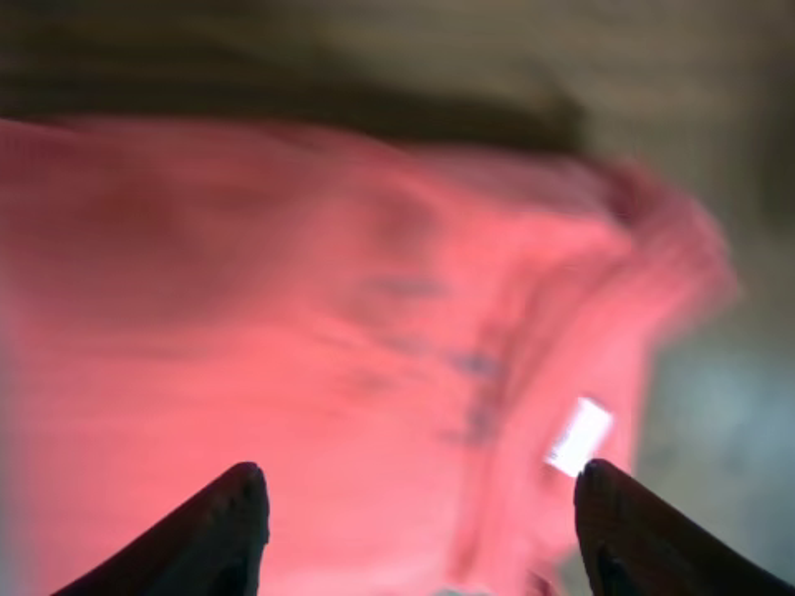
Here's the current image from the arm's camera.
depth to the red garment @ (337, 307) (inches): 8
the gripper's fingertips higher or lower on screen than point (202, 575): higher
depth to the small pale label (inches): 9
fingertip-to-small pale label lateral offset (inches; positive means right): 3
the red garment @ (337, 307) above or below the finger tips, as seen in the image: above
